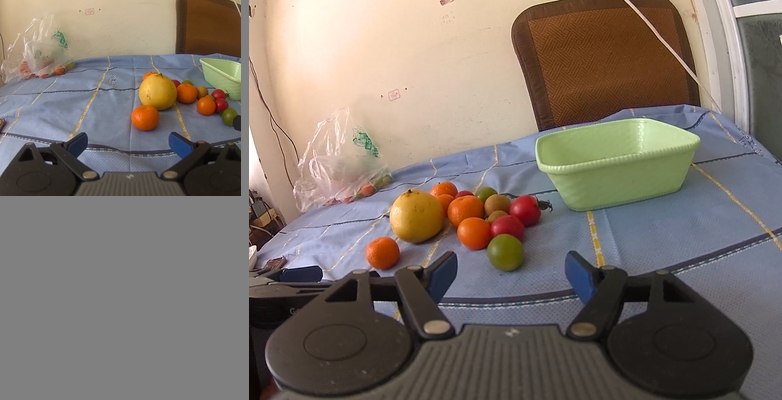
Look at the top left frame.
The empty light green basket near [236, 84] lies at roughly 7.6 inches from the camera.
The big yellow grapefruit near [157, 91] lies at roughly 7.8 inches from the camera.
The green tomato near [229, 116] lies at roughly 6.3 inches from the camera.
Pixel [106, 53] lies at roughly 20.4 inches from the camera.
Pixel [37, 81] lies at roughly 16.4 inches from the camera.
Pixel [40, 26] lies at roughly 16.4 inches from the camera.
